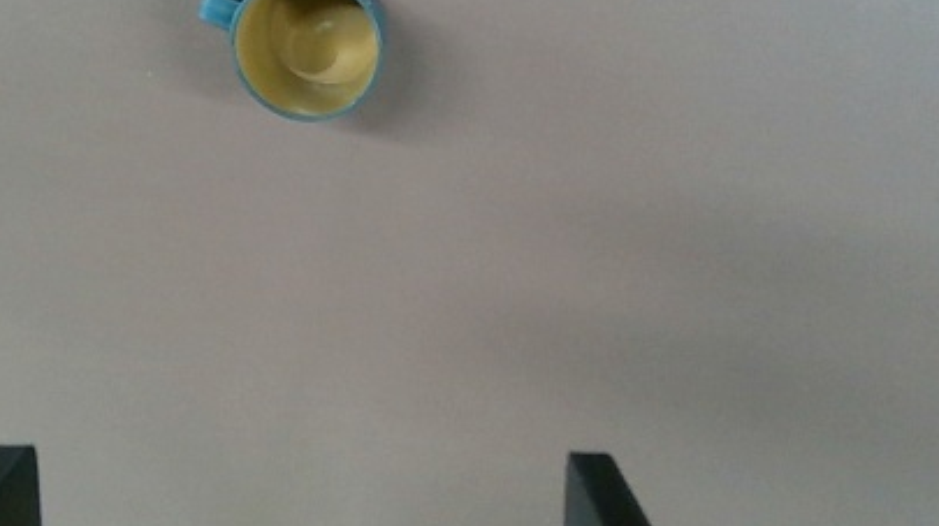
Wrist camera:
the cup near [304, 31] sideways distance from gripper: 1.1 in left
Hand cam up/down from the gripper's centerline for the cup near [304, 31]: up
TCP to the cup near [304, 31] along tool axis: 16.9 in
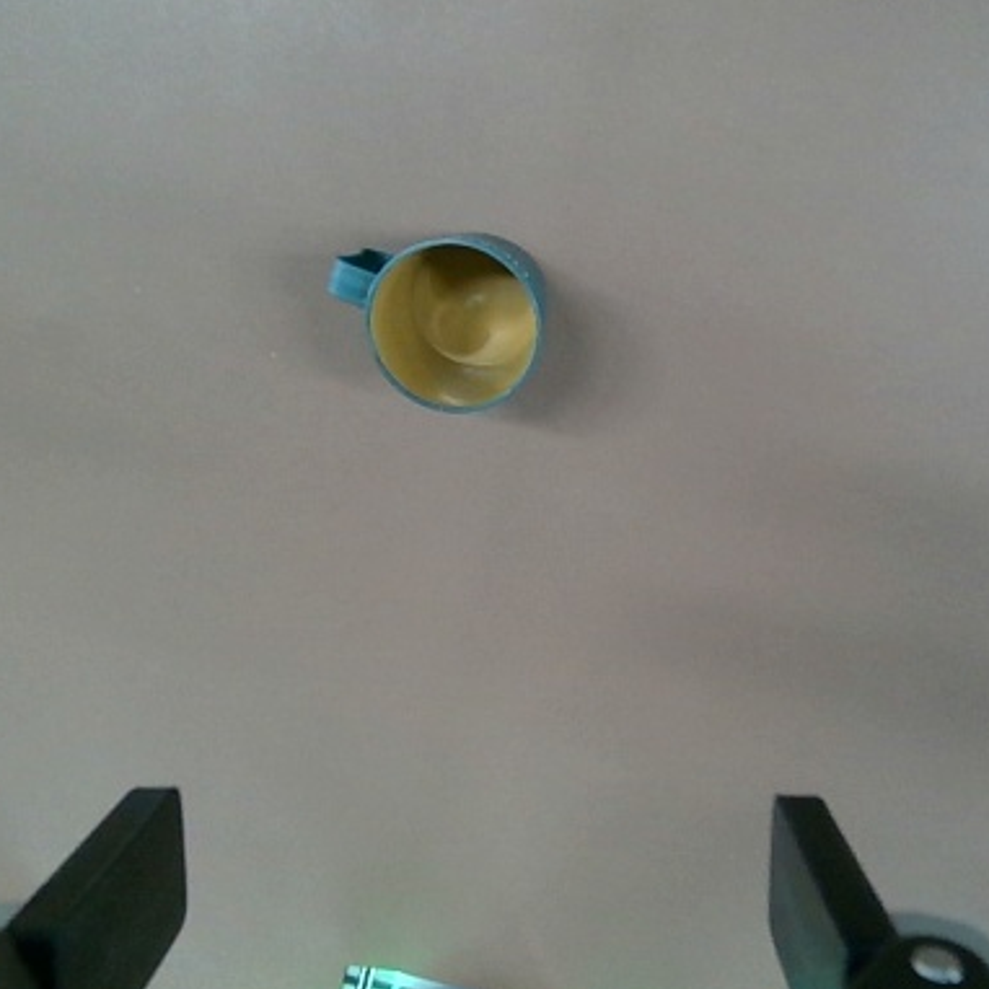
the cup sideways distance from gripper: 1.6 in left
Hand cam up/down from the gripper's centerline for the cup: up
TCP to the cup along tool axis: 16.1 in
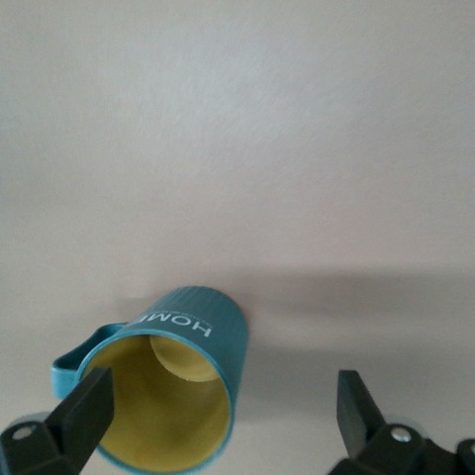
the teal cup sideways distance from gripper: 1.9 in left
TCP to the teal cup along tool axis: 4.6 in
